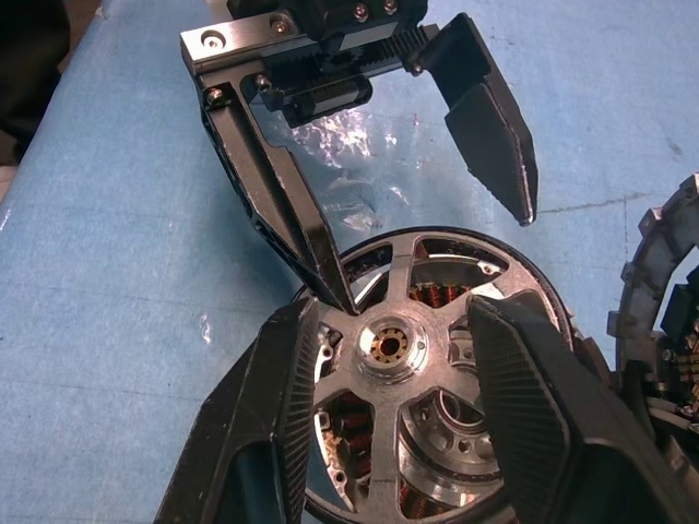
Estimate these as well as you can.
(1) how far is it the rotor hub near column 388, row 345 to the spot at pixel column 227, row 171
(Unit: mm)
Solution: 69 millimeters
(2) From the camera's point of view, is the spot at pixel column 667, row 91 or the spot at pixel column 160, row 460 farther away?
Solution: the spot at pixel column 667, row 91
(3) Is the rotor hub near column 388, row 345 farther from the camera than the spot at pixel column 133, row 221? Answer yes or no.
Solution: no
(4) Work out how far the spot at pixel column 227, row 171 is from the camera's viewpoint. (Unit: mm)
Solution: 126 millimeters
